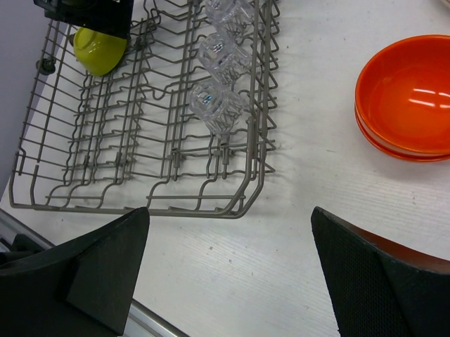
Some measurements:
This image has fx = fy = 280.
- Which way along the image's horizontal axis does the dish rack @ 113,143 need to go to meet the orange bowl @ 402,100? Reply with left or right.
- right
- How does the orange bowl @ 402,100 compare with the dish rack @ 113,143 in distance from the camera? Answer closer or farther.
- closer
